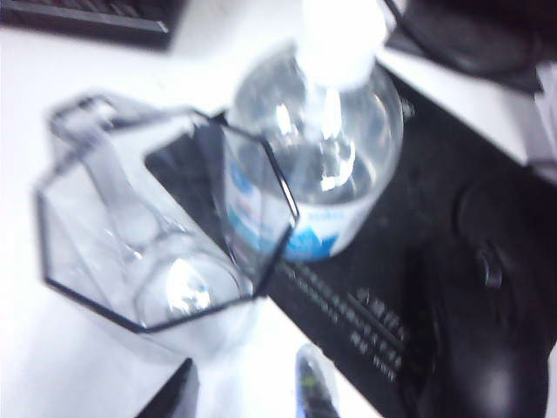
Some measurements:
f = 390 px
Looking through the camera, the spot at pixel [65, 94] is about 10.8in away.
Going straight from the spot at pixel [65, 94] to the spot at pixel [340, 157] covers 8.3in.
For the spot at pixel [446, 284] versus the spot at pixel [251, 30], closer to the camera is the spot at pixel [446, 284].
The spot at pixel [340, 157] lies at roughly 6.6in from the camera.
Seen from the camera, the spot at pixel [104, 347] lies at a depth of 7.7in.
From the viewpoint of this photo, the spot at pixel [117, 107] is 10.8in away.
